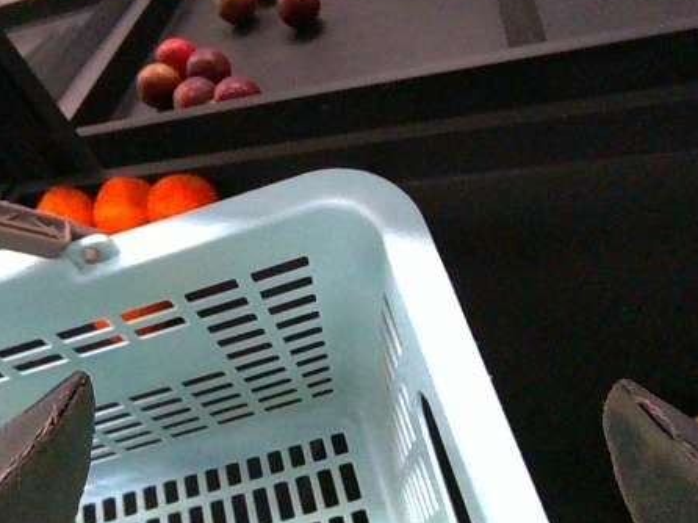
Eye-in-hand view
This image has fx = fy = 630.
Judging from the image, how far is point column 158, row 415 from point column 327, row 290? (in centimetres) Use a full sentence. The straight-line distance between point column 158, row 415 and point column 327, row 290 is 13.7 cm.
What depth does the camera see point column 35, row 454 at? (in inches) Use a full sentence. In this image, the depth of point column 35, row 454 is roughly 3.0 in.
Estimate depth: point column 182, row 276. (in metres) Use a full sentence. The range from the camera to point column 182, row 276 is 0.256 m.
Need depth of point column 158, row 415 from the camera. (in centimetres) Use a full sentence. The distance between the lens and point column 158, row 415 is 34.6 cm.
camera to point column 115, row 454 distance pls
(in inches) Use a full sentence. From the lens, point column 115, row 454 is about 14.7 in away.
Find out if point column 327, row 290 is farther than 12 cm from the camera yes
